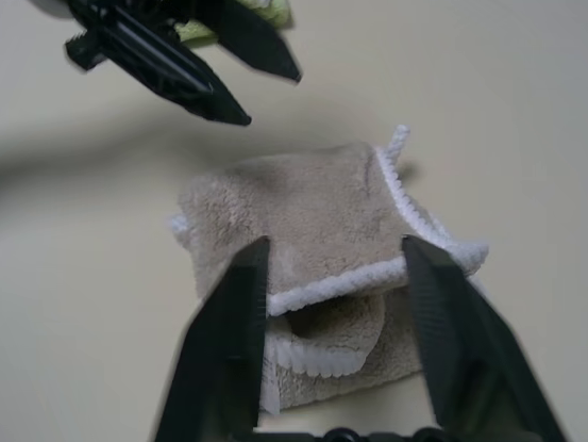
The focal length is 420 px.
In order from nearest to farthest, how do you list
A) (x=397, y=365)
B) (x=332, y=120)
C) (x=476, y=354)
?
(x=476, y=354)
(x=397, y=365)
(x=332, y=120)

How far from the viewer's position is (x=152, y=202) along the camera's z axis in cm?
30.9

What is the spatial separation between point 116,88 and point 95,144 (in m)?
0.06

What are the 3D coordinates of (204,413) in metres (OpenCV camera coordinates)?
(-0.014, 0.031, 0.067)

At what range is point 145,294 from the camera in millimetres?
277

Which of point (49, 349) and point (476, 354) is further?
point (49, 349)

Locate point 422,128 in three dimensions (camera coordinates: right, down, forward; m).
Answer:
(0.096, -0.069, 0.311)

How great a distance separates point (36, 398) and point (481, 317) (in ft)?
0.87

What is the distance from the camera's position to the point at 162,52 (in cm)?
19.4

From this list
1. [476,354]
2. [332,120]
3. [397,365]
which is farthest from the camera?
[332,120]

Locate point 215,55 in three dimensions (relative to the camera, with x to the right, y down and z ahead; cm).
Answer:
(-7.0, -14.7, 37.6)

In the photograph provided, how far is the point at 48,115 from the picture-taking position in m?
0.35

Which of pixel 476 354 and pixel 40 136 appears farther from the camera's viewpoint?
pixel 40 136

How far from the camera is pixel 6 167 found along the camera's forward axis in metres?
0.33

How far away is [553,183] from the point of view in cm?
27.4

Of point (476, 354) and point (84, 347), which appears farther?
point (84, 347)

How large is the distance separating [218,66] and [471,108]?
21.3cm

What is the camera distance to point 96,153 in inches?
13.16

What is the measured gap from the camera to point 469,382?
81mm

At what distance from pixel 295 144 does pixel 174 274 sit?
12.8 cm

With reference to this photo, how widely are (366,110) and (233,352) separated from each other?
0.28 metres

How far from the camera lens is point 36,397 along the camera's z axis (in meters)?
0.25

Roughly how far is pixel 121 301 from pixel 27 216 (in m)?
0.11
